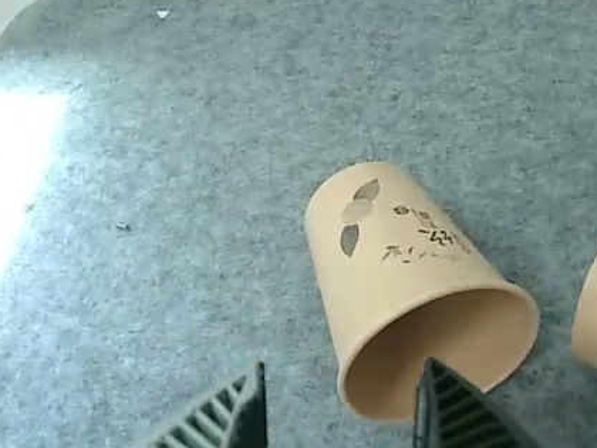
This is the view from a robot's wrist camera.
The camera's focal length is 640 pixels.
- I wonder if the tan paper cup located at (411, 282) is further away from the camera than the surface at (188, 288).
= no
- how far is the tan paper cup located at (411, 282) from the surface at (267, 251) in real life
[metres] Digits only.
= 0.124
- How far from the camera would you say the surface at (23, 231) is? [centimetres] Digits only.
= 37.1
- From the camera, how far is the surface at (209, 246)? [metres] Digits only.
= 0.326
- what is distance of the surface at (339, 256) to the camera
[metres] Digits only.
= 0.233
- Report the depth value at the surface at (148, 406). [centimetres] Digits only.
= 28.3
